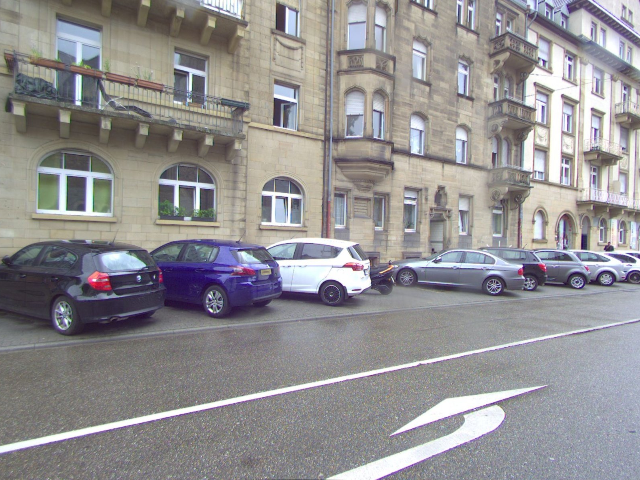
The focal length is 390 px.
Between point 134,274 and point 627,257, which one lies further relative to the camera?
point 627,257

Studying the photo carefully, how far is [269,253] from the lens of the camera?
8.37 m

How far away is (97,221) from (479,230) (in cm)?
1966

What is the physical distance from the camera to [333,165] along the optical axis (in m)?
17.1

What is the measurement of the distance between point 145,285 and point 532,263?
11.7m

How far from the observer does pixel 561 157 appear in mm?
29729

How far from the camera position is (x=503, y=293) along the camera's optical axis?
1306 centimetres

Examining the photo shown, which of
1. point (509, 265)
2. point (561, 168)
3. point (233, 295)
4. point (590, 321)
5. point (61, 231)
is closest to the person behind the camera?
point (233, 295)

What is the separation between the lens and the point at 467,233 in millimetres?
22574

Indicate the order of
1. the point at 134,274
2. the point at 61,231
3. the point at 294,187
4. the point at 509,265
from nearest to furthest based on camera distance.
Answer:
the point at 134,274 < the point at 61,231 < the point at 509,265 < the point at 294,187

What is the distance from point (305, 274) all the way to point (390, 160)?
9332 mm

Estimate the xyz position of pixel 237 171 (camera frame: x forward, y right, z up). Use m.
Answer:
(14.09, -2.98, 2.37)

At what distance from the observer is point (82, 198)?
37.6 feet

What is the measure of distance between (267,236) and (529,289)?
32.0 feet

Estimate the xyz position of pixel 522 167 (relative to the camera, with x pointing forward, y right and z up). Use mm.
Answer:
(25821, 12832, 4422)

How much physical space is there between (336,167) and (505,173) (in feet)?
36.8

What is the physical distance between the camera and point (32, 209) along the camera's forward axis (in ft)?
34.7

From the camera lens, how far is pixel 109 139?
11.7 m

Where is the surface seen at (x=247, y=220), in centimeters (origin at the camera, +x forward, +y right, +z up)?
(1479, -274, 71)

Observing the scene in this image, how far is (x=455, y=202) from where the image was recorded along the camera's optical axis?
21858mm

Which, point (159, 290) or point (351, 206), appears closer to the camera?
point (159, 290)

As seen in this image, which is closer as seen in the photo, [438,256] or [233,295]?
[233,295]

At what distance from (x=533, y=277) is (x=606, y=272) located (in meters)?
6.04
